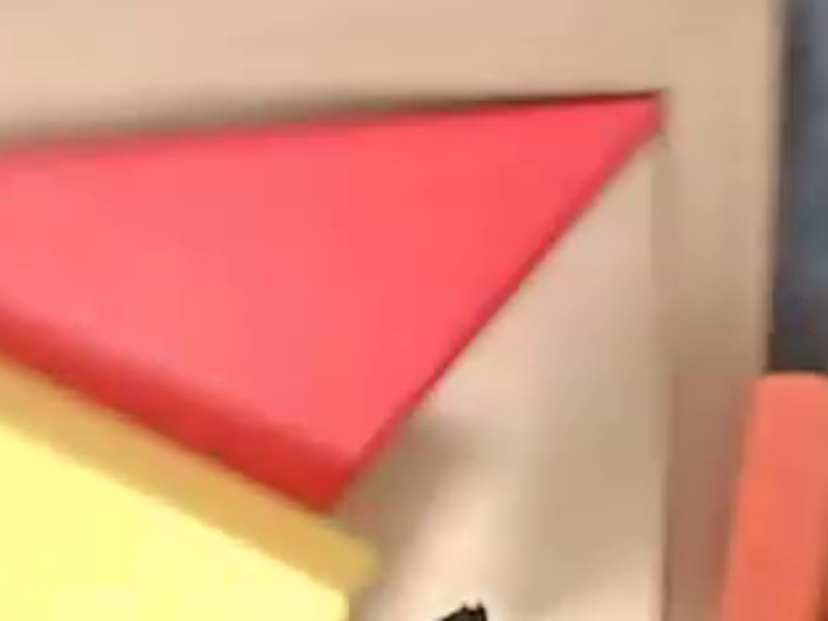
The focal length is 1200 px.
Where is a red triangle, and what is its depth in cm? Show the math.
Position in the image: (247, 262)
Endpoints: (184, 133), (210, 452)
Size in the image = sqrt((210 - 184)**2 + (452 - 133)**2) = 320 px
Physical size ~ 3.2 cm
Distance from the camera = focal length * physical size / size in the image = 1200 * 3.2 / 320 = 12.0 cm
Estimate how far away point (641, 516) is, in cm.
13.1
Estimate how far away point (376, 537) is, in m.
0.132
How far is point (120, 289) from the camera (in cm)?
12.0
